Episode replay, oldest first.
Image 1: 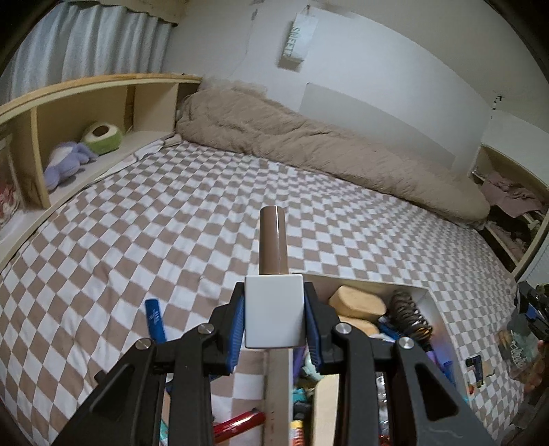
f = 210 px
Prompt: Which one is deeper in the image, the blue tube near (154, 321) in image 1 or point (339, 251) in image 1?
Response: Point (339, 251) in image 1.

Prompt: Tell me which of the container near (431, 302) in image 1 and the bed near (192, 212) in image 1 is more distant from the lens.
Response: The bed.

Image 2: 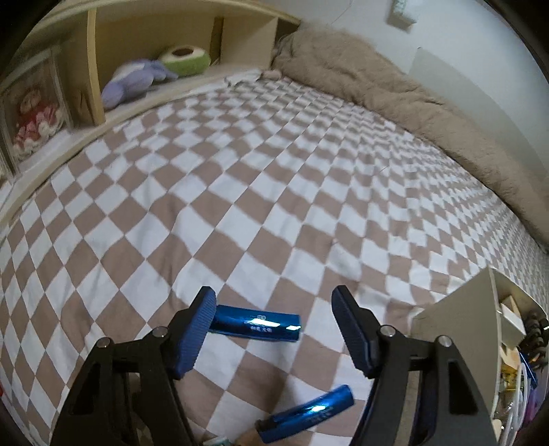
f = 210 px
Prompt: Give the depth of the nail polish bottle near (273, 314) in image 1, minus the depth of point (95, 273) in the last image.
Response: -4.0 cm.

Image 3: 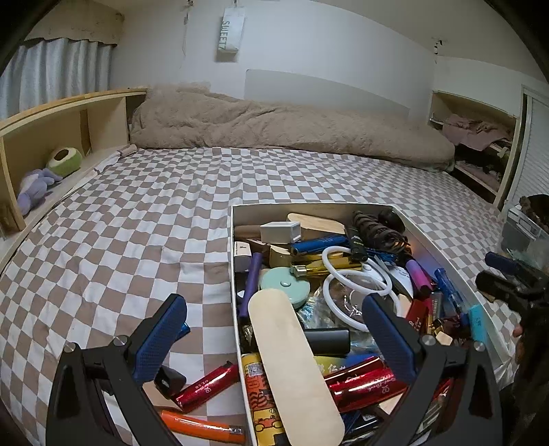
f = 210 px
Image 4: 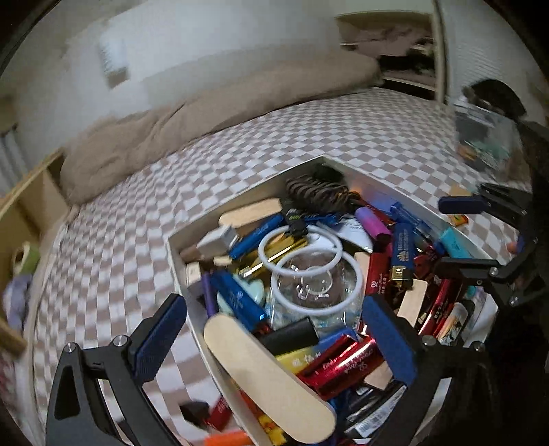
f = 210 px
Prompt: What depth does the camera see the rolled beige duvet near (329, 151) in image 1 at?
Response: 89.3 cm.

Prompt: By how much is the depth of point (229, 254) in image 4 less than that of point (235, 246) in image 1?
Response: 22.1 cm.

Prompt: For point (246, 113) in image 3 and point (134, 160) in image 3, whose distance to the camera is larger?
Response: Point (246, 113) in image 3.

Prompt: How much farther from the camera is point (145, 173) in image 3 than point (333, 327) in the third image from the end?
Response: 40.5 cm.

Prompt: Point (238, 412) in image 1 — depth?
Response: 19.0 cm.

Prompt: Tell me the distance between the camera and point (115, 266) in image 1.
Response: 29.1 cm.

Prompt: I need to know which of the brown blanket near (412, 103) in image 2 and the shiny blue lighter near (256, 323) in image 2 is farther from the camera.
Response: The brown blanket.

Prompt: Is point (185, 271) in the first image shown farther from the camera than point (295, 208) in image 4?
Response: Yes.

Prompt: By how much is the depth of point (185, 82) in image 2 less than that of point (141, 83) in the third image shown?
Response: 41.6 cm.

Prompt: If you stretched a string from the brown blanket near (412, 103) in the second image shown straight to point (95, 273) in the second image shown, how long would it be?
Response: 97.7 cm.

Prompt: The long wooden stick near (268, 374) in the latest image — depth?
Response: 12.7 cm.

